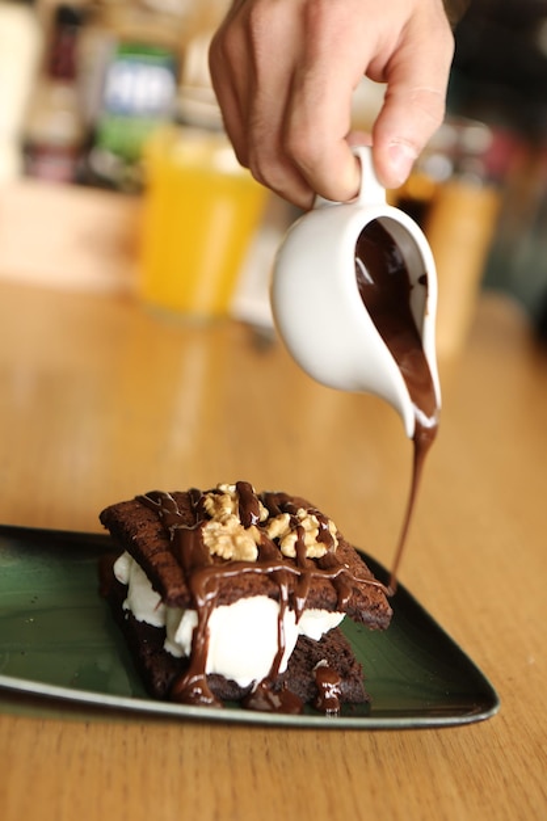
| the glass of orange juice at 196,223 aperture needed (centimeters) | 6.8 |
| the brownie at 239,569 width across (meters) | 0.090 |
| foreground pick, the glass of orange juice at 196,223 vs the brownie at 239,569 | brownie |
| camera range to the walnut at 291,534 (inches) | 17.5 |
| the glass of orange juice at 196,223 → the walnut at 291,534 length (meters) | 0.455 |
